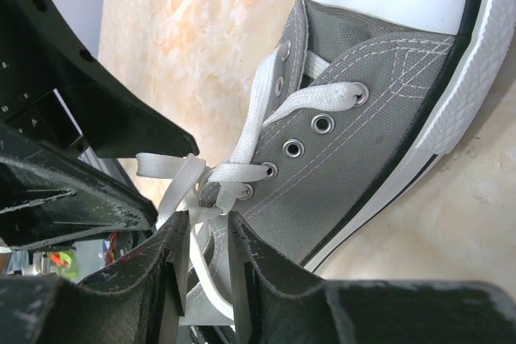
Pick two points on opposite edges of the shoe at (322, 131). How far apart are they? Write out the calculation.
Real span ≈ 8.3 cm
Edge pixels: (261, 62), (387, 204)
Span in the image = √((387 - 261)² + (204 - 62)²) = 190 px
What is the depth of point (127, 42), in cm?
46.7
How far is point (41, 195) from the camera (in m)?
0.140
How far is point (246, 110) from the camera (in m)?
0.238
